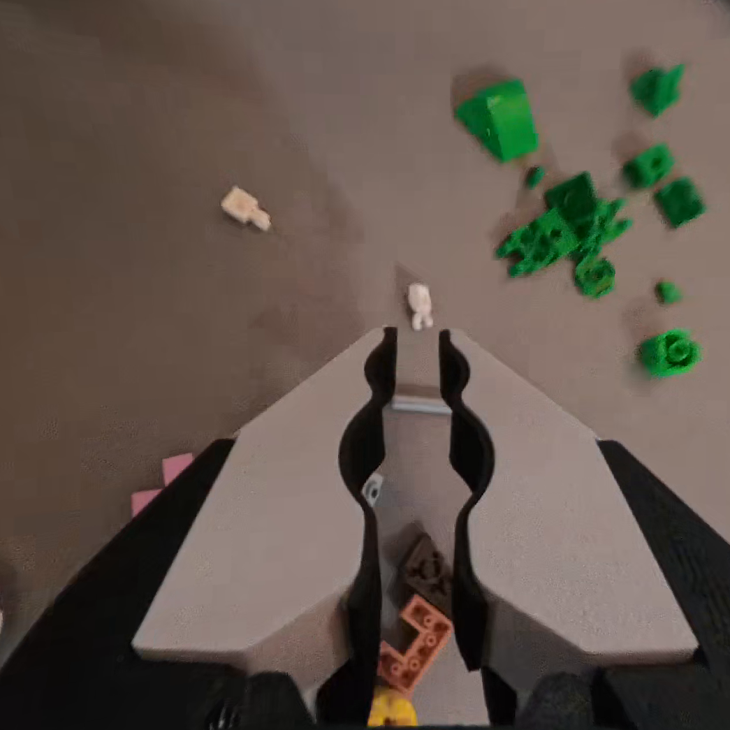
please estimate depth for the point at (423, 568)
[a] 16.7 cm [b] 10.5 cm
[a]
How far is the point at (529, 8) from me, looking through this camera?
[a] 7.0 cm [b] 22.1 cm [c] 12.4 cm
[b]
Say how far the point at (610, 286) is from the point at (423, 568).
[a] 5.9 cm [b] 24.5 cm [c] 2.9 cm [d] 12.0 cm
[d]
